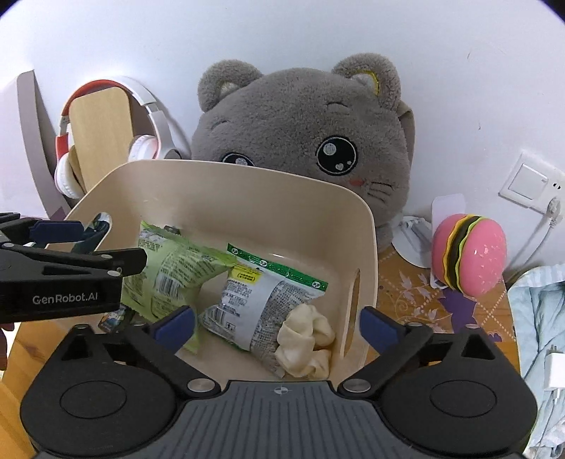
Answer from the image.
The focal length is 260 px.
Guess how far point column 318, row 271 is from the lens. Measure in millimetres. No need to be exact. 307
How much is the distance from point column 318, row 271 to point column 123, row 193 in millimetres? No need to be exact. 260
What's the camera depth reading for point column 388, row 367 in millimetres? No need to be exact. 63
